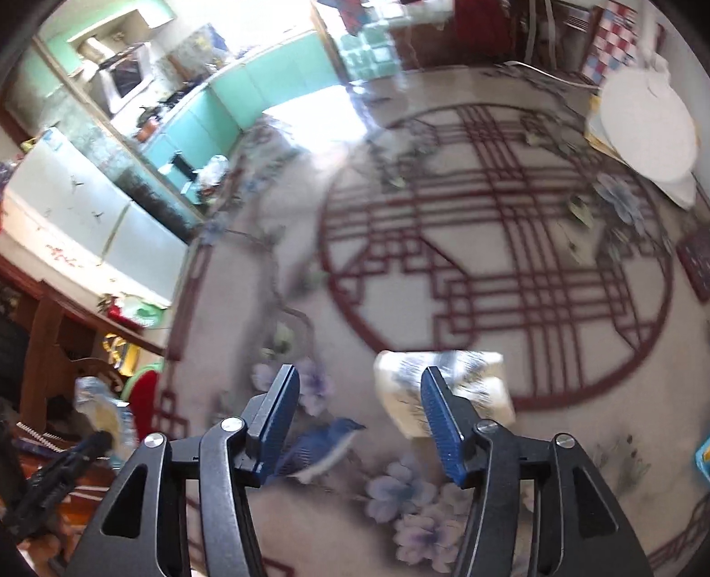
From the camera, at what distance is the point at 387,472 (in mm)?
178

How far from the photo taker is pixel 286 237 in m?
0.324

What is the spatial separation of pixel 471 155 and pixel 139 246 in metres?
1.795

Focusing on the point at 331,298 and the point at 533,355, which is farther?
the point at 331,298

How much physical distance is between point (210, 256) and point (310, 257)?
0.178 metres

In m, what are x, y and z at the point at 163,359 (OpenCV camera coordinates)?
(-0.268, 0.097, 0.312)

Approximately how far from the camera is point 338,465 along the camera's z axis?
0.191m

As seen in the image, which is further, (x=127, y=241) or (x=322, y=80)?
(x=322, y=80)

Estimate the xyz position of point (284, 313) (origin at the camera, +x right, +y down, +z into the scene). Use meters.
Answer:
(-0.071, 0.025, 0.274)

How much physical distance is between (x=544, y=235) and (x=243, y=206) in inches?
15.72

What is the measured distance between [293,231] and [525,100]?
435mm

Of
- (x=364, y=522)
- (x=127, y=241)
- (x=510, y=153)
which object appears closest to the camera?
(x=364, y=522)

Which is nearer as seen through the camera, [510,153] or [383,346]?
[383,346]

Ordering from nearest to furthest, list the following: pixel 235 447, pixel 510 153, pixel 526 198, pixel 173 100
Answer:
pixel 235 447 < pixel 526 198 < pixel 510 153 < pixel 173 100

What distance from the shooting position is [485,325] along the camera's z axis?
20.5 cm

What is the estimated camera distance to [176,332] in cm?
32.4

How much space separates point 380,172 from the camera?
32.4 centimetres

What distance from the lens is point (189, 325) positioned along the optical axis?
1.049ft

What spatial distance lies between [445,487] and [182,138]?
2469mm

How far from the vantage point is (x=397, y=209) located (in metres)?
0.287

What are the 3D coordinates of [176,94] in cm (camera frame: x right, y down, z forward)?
(-166.5, -183.5, 171.5)

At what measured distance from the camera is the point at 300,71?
1.868m

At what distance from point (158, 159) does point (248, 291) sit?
1948 mm
